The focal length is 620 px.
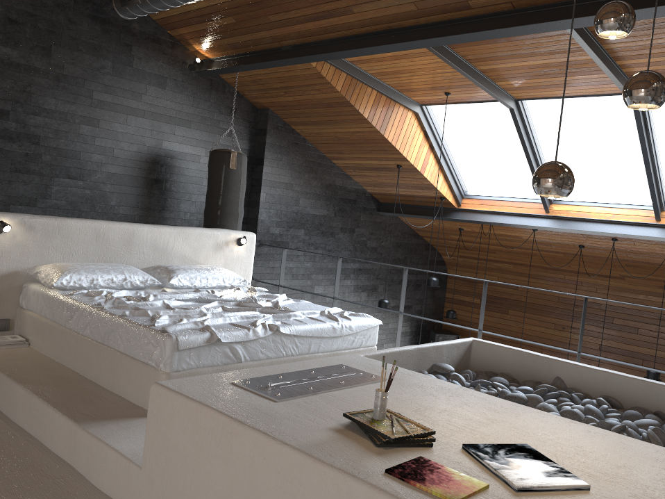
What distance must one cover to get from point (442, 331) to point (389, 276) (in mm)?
1619

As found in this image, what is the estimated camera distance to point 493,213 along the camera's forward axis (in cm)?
835

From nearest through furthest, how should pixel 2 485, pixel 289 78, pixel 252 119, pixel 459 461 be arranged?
pixel 459 461
pixel 2 485
pixel 289 78
pixel 252 119

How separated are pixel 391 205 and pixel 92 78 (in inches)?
189

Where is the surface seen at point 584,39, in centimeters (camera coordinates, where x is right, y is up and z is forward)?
(202, 169, 491)

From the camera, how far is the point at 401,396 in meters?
2.72

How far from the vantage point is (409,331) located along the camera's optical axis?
34.8 feet

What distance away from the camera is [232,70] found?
6.76 metres

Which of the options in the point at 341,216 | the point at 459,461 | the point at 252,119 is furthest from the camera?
the point at 341,216

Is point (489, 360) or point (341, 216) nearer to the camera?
point (489, 360)

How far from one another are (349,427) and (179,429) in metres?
0.68

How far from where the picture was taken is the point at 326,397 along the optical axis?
2.58 metres

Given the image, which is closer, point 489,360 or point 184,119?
point 489,360

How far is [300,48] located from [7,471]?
458 cm

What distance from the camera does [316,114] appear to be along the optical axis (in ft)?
24.4

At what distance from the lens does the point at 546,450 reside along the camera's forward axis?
7.29 feet

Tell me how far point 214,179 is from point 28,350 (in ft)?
9.73

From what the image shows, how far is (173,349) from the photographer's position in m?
3.24

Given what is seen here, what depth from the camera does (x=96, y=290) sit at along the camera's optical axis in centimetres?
433

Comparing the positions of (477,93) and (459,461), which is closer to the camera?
(459,461)

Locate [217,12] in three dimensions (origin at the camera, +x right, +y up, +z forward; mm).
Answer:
(-1132, 2337, 6061)

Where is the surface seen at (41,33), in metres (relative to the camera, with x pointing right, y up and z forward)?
(-2.75, 2.04, 5.84)

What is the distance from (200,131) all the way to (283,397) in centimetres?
537
